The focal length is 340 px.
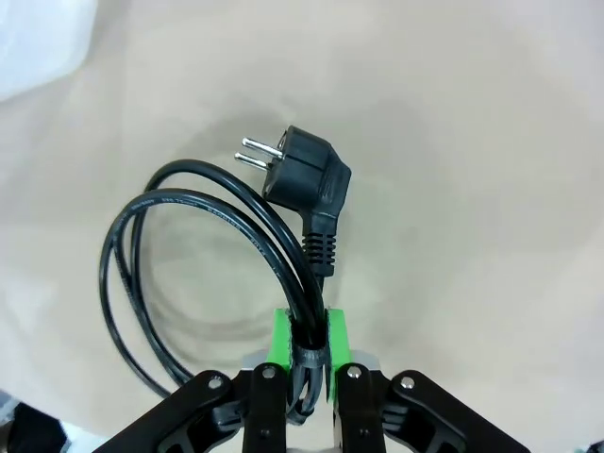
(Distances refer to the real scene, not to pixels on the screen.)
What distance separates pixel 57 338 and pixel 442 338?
1.118 ft

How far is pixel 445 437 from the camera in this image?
75mm

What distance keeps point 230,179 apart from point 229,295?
0.107m

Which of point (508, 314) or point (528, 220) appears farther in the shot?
point (508, 314)

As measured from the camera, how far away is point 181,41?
178 mm

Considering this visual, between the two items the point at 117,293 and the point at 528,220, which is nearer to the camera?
the point at 528,220

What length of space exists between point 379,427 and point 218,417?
4.6 centimetres

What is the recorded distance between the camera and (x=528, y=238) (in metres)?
0.194

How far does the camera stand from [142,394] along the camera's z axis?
10.43 inches

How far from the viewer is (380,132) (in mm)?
185

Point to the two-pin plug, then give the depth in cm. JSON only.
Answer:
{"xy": [302, 175], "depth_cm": 14.1}

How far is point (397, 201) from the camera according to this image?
7.72 inches

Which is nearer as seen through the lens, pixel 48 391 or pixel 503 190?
pixel 503 190

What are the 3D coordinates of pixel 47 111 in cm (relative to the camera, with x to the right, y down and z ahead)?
(-19.6, -9.5, 19.7)

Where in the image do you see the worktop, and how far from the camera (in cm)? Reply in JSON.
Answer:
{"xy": [472, 189], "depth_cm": 18.9}

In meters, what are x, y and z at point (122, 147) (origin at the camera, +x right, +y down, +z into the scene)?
(-0.121, -0.058, 0.201)

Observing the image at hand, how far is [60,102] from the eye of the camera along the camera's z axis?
0.638 feet

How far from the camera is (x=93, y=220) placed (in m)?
0.218

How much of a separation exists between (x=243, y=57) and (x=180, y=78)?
0.136ft

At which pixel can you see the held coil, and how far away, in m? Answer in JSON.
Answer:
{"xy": [190, 251], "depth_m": 0.217}
